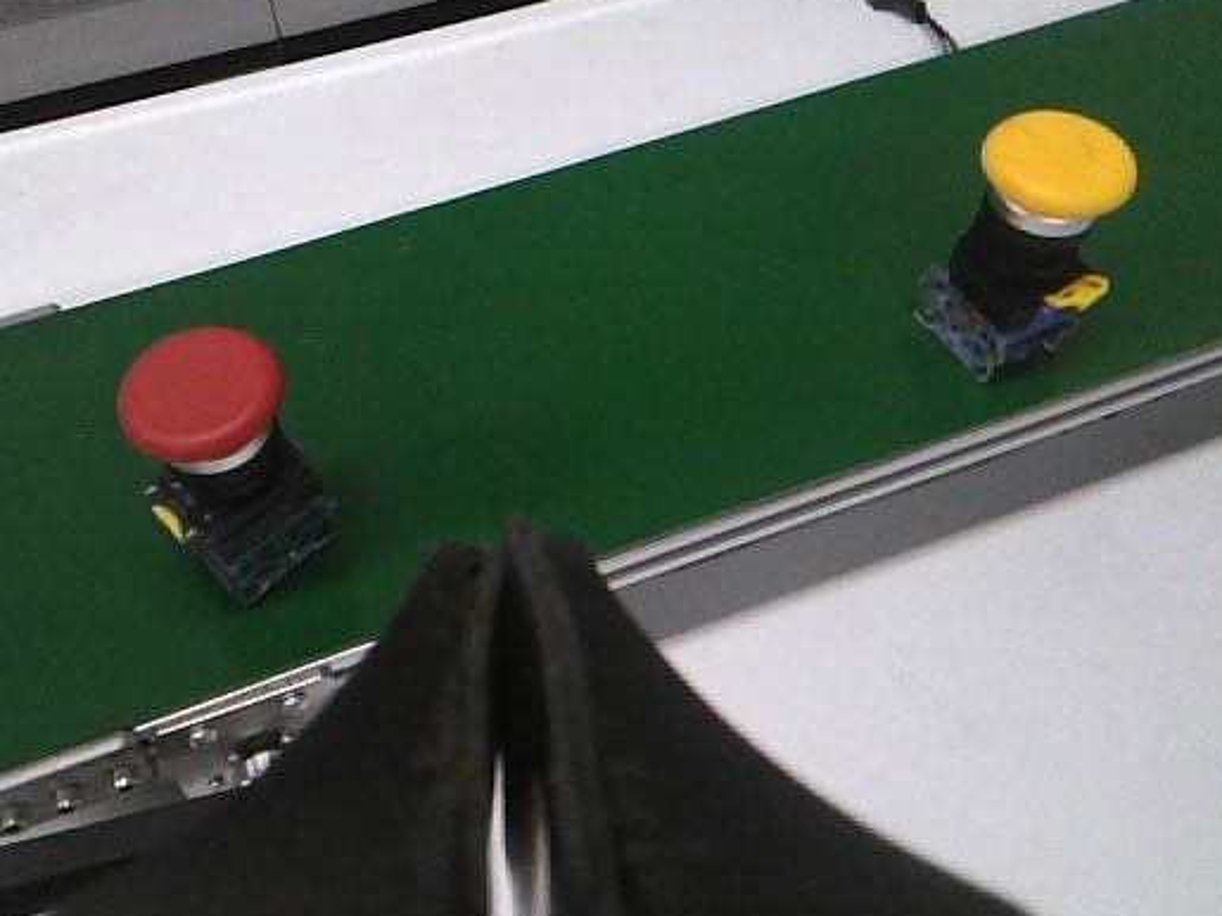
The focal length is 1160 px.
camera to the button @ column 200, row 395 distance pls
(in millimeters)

That's 283 mm.

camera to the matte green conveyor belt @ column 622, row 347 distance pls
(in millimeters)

That's 368 mm.

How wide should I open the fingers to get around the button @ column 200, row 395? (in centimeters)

Looks like 4.0 cm.

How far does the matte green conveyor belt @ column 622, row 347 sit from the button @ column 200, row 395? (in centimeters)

roughly 14.1 cm

